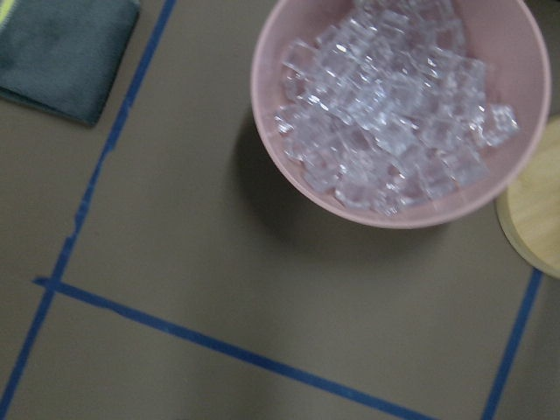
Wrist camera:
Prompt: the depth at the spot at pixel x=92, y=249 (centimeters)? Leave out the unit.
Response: 36.6

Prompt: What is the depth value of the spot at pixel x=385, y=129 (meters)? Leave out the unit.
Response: 0.316

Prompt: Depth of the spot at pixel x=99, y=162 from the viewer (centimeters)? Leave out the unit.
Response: 37.1

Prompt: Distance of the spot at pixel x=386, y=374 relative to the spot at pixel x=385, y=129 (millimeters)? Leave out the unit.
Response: 210

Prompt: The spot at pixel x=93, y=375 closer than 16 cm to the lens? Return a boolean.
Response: False

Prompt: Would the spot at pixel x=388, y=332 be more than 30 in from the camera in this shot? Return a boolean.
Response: False

